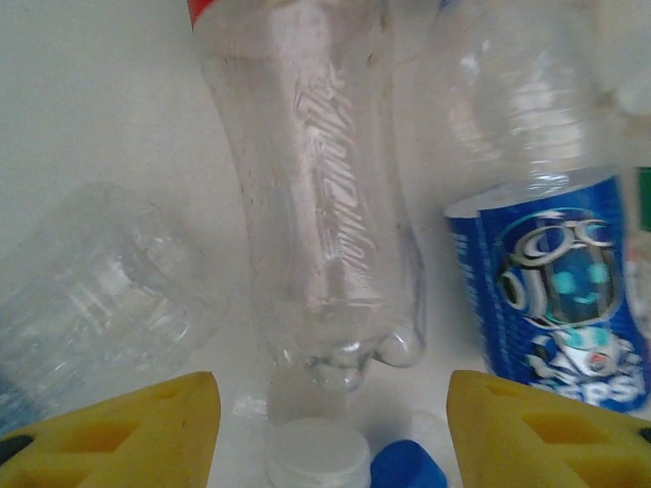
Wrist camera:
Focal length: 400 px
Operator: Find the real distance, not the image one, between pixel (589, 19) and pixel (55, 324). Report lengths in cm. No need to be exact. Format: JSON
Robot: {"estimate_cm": 26}
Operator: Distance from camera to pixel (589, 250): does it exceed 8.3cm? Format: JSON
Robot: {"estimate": true}
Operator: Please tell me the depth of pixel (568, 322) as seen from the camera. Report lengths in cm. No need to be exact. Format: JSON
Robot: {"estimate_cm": 13}
